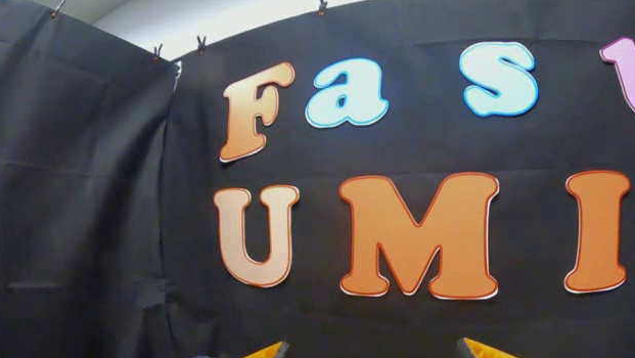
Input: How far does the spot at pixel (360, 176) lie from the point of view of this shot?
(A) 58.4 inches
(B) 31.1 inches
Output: (B)
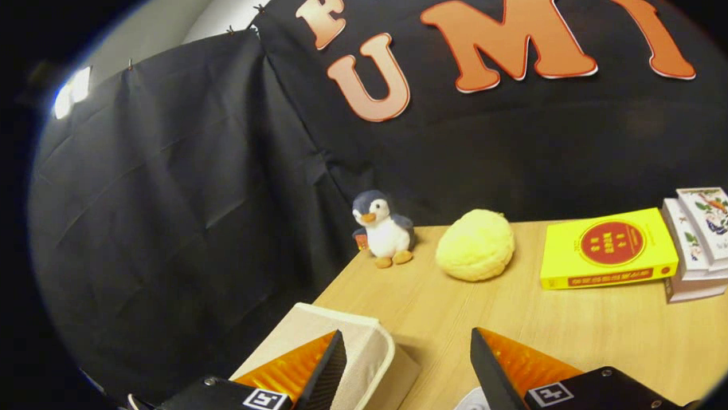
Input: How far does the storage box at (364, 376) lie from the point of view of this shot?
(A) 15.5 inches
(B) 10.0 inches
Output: (B)
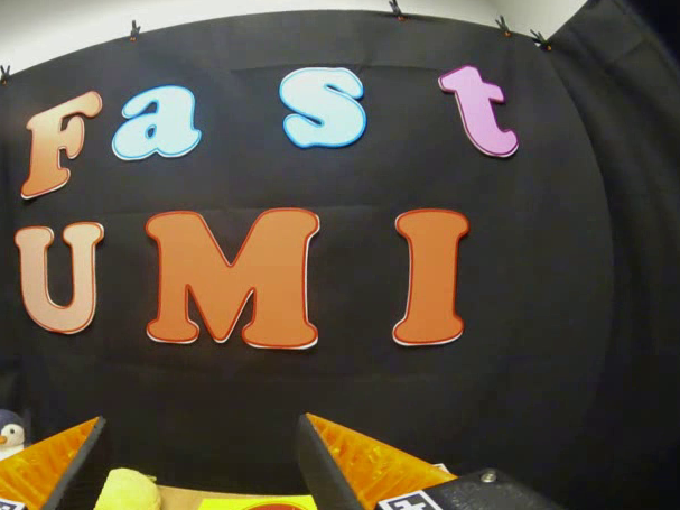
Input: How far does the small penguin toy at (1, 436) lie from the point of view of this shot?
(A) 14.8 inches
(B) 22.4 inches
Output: (A)
